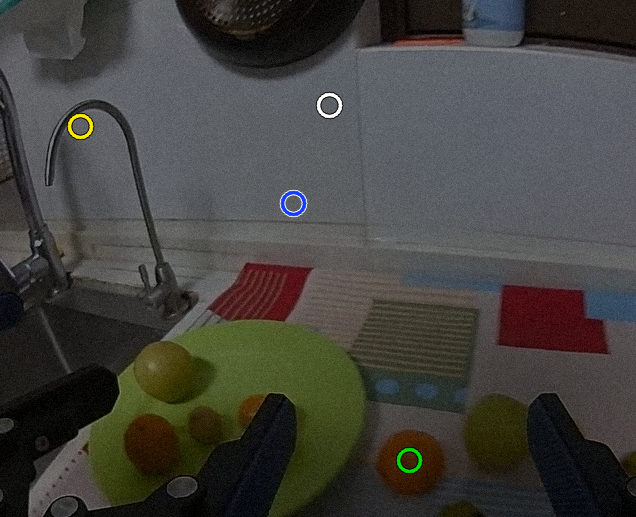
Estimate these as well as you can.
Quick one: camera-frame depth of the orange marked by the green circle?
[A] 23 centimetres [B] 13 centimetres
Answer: [A]
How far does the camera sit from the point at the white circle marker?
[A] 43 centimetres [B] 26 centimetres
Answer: [A]
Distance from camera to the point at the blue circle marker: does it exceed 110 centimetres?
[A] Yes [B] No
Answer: [B]
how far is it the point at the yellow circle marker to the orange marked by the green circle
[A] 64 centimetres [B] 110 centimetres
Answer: [A]
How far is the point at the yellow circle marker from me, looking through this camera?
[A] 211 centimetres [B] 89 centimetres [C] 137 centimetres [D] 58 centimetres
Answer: [D]
